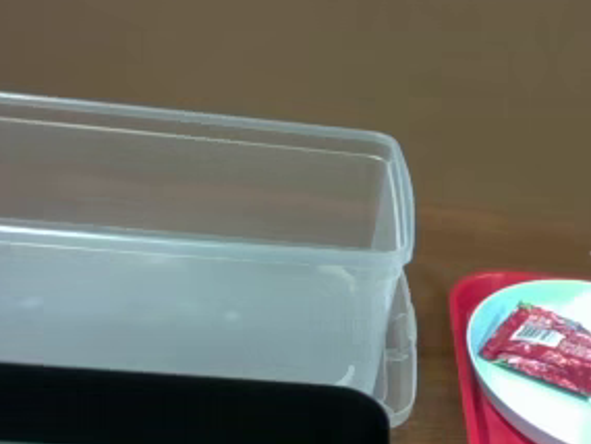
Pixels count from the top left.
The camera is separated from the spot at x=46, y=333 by 35.4 cm.
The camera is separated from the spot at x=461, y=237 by 56.6 cm.
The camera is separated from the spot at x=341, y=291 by 32.1 cm.
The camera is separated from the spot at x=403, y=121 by 58.6 cm.
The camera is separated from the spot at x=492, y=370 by 39.2 cm.
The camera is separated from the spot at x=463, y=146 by 58.9 cm.
